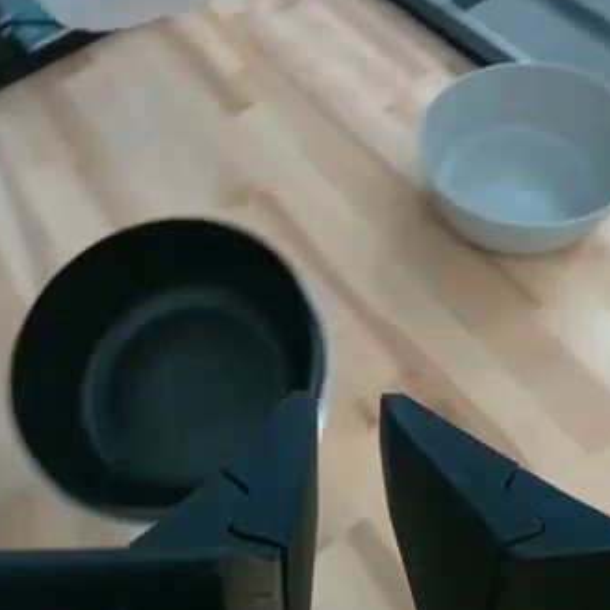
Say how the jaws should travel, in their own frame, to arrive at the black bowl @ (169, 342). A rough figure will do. 9 cm to the left, 9 cm down and 24 cm forward.
